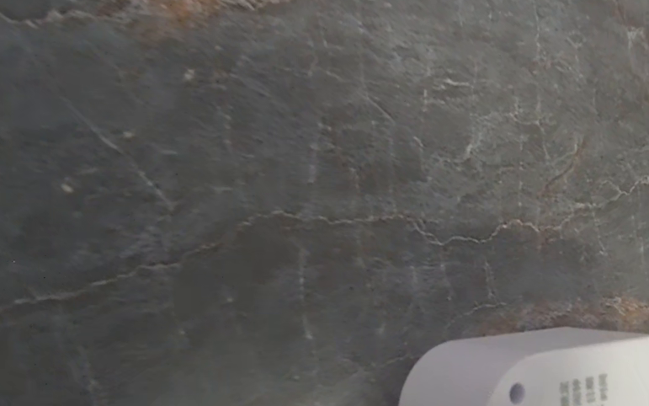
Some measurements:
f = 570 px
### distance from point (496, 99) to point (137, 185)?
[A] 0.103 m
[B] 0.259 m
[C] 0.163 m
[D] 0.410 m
A

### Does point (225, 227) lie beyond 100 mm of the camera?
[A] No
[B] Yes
B

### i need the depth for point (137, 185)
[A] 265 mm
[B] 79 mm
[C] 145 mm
C

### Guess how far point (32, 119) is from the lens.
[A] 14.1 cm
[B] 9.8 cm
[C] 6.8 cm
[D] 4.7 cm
A

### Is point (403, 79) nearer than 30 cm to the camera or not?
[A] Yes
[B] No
A

